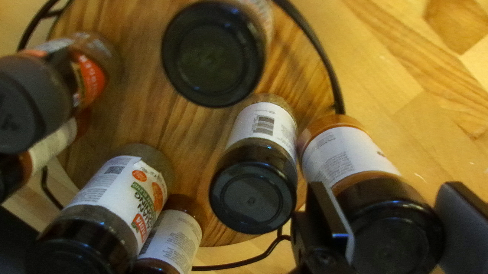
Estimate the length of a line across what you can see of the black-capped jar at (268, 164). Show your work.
Real size ≈ 3.8 cm
Edge pixels: (219, 161), (296, 166)
Size in the image = √((296 − 219)² + (166 − 161)²) = 77 px
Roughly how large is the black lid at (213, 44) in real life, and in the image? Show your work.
Real size ≈ 4.2 cm
Edge pixels: (213, 0), (213, 106)
Size in the image = 106 − 0 = 106 px
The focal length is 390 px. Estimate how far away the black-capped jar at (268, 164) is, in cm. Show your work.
Distance = focal length × real size / size in the image = 390 × 3.8 / 77 = 19.2 cm
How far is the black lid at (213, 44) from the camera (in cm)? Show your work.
Distance = focal length × real size / size in the image = 390 × 4.2 / 106 = 15.5 cm
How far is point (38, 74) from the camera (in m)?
0.191
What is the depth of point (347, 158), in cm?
17.7
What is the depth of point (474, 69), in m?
0.272
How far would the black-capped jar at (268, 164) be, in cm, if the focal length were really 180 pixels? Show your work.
Distance = focal length × real size / size in the image = 180 × 3.8 / 77 = 8.9 cm
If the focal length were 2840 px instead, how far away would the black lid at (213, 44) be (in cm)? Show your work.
Distance = focal length × real size / size in the image = 2840 × 4.2 / 106 = 112.5 cm
